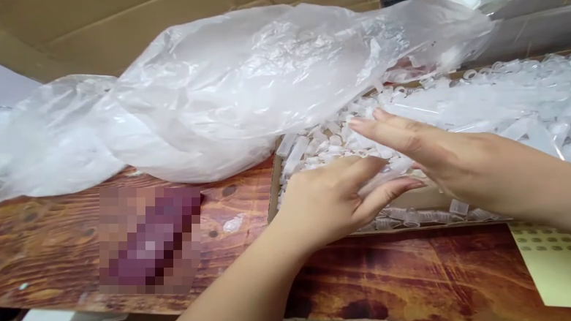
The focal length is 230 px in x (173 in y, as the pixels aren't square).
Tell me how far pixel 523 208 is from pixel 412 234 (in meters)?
0.135

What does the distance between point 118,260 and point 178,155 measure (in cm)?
20.3

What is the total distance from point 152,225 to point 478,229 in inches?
18.29

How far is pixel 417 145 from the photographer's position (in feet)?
0.423

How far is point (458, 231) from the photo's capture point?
21.6cm

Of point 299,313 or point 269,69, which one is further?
point 299,313

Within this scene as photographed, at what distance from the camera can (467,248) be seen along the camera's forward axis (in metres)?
0.203

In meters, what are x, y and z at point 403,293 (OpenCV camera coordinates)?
(0.116, 0.173, 0.206)

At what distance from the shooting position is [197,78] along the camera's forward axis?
8.61 inches

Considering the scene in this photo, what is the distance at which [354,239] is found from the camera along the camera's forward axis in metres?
0.260

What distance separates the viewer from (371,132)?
0.145m

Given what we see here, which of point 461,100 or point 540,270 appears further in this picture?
point 461,100

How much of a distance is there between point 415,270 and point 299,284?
0.129 metres

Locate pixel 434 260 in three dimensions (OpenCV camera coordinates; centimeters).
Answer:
(15.1, 13.5, 20.9)

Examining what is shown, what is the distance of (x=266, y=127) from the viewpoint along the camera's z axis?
23.4 centimetres

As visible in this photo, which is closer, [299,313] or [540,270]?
[540,270]

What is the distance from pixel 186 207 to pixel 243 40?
0.323m

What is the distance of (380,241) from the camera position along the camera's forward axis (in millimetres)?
245

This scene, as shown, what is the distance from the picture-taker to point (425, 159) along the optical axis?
0.130 metres

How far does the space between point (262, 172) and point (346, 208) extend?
0.223 m

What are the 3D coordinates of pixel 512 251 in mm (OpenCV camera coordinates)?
(221, 118, 186)
